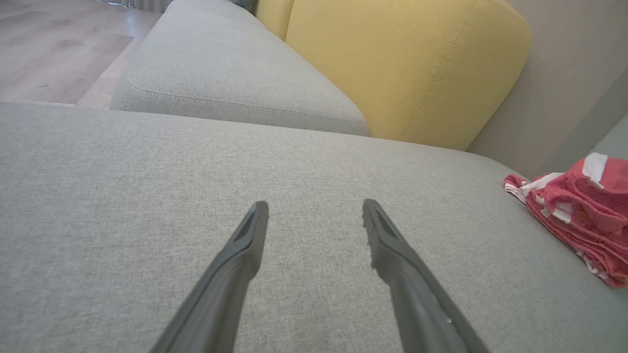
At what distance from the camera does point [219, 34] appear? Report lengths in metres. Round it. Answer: Somewhere near 0.74 metres.
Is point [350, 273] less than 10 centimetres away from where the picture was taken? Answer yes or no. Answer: no
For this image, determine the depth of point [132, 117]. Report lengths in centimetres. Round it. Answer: Roughly 26 centimetres from the viewpoint.
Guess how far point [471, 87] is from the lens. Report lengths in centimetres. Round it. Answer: Estimated at 55 centimetres.
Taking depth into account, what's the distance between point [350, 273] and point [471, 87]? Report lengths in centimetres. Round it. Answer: I get 60 centimetres.
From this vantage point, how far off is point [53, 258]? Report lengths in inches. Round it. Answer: Looks like 5 inches.
